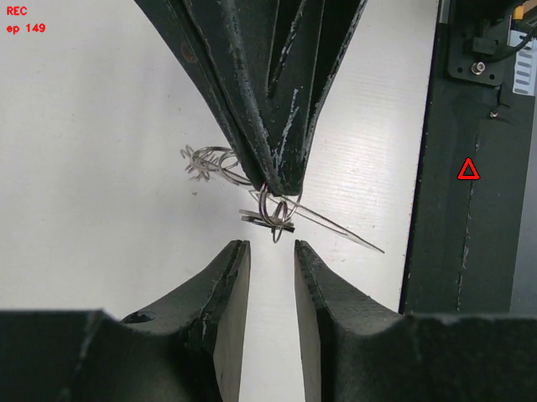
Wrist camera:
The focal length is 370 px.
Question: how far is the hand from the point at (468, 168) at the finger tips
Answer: Approx. 0.347 metres

